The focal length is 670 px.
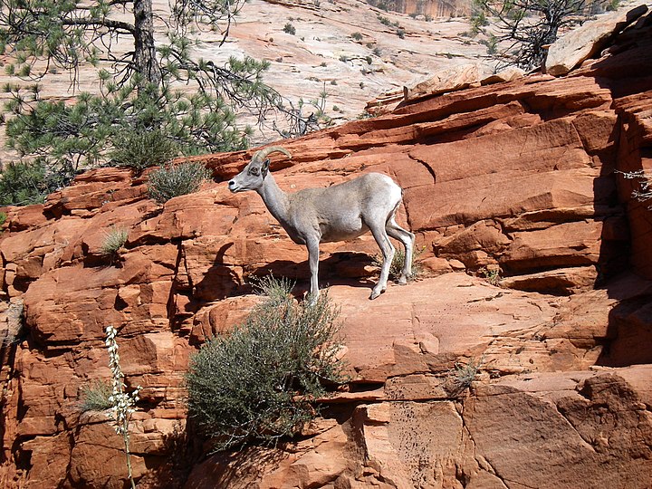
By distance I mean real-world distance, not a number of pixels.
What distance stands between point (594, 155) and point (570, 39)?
10.7 ft

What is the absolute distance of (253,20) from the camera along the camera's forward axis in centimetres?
4078

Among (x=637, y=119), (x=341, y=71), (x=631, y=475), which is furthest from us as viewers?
(x=341, y=71)

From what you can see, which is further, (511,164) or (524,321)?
(511,164)

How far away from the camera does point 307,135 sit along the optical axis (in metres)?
13.8

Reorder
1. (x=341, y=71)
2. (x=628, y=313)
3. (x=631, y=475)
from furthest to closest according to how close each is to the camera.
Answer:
(x=341, y=71), (x=628, y=313), (x=631, y=475)

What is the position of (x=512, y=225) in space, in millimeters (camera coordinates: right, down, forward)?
(2651, -277, 9500)

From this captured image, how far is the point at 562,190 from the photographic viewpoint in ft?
30.8

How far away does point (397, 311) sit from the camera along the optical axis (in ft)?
27.5

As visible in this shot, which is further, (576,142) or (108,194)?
(108,194)

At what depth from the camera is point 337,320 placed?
8.52 m

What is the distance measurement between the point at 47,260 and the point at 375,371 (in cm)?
784

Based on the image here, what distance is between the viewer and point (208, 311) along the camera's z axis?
9898 mm

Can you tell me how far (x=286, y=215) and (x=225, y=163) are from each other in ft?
13.5

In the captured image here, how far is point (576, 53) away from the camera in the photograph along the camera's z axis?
1162cm

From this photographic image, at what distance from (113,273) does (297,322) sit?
14.7 feet

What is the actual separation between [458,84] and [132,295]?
6978mm

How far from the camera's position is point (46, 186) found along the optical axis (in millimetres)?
18312

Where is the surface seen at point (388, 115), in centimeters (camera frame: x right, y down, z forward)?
(121, -249, 1285)

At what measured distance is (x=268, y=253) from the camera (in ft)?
34.6

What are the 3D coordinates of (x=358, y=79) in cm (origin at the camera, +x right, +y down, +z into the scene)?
(165, -846, 3412)

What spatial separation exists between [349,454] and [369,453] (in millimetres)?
313

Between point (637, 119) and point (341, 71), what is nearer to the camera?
point (637, 119)
